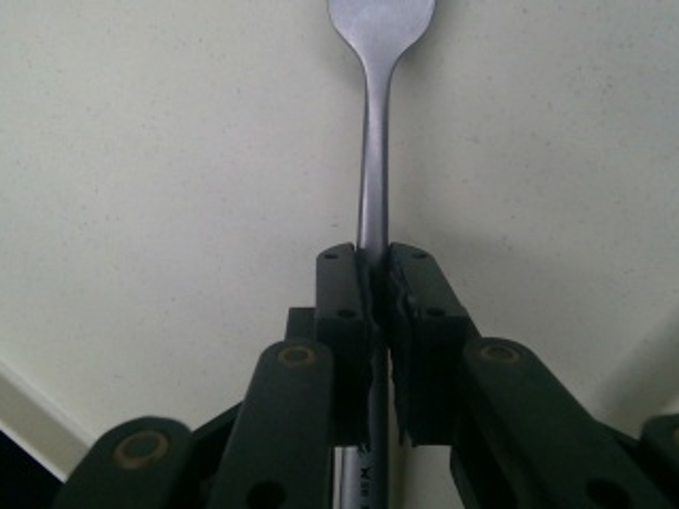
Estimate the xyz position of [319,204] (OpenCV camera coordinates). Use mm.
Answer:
(-5, -13, 124)

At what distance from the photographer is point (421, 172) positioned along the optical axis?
11.6 cm

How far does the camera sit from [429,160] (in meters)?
0.115

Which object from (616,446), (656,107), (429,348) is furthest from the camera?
(656,107)

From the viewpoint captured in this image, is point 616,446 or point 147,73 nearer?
point 616,446

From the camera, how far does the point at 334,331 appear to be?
77 millimetres

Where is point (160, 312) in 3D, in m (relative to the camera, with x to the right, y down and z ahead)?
(-0.056, 0.018, 0.142)

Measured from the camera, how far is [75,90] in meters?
0.137

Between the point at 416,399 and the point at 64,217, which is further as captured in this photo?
the point at 64,217

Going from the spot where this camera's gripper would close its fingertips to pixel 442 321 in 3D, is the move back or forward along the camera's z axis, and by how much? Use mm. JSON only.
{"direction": "back", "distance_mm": 38}

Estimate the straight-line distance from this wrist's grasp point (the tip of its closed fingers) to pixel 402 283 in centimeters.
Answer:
2.6

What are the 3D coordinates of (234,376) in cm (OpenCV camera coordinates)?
(-3.2, 3.7, 13.9)

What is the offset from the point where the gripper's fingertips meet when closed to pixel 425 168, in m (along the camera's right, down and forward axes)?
(0.014, -0.030, 0.003)

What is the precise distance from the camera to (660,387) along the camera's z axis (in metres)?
0.109

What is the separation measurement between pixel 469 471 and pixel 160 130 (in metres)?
0.117

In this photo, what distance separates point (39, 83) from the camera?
5.50 inches

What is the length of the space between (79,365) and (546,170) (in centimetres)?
15.6

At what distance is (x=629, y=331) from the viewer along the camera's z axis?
0.360 ft

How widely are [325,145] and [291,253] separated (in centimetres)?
3.1

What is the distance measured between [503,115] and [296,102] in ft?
0.171

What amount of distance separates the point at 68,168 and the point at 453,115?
116 millimetres

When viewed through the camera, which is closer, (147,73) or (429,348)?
(429,348)

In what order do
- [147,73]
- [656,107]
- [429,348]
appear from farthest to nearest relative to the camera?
[147,73] > [656,107] > [429,348]

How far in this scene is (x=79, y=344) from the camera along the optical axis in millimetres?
153

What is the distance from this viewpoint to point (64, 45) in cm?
13.5

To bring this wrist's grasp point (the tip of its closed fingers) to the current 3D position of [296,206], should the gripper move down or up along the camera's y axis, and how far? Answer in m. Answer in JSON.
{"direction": "up", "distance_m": 0.022}

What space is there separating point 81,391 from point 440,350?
0.136m
